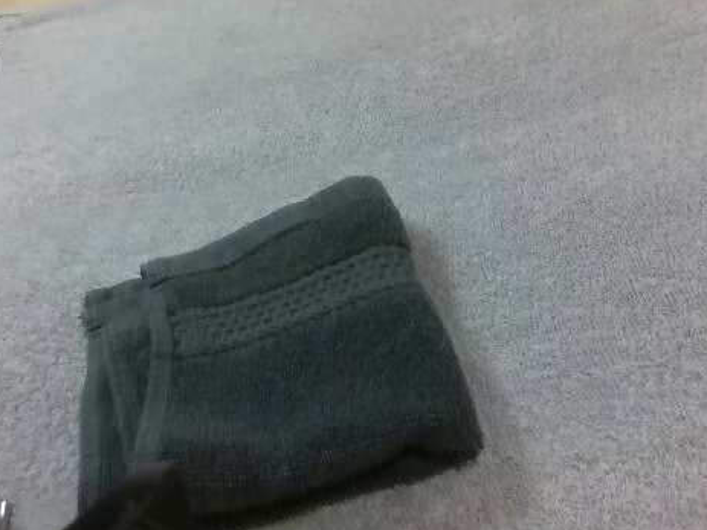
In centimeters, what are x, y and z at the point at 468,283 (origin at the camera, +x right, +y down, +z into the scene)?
(4.8, 0.8, 38.8)

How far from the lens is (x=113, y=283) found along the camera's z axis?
430mm

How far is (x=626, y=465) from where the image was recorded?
0.32m

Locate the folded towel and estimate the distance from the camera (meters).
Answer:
(267, 362), 0.340 meters

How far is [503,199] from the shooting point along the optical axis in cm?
41.6

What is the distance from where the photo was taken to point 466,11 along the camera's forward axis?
0.52 metres

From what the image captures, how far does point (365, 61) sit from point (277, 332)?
0.695 feet

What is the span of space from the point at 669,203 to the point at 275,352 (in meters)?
0.18

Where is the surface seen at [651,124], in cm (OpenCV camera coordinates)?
(13.8, -6.5, 42.9)

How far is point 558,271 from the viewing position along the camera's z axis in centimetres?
38.2

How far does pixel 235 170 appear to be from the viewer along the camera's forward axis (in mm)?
468

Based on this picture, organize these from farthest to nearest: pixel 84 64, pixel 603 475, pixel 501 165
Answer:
pixel 84 64
pixel 501 165
pixel 603 475

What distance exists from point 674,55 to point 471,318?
7.31 inches

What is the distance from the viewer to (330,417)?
12.78 inches

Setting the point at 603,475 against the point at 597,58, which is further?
the point at 597,58

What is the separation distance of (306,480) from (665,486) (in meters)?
0.12

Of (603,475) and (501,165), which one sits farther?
(501,165)

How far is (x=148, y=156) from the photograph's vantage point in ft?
1.61
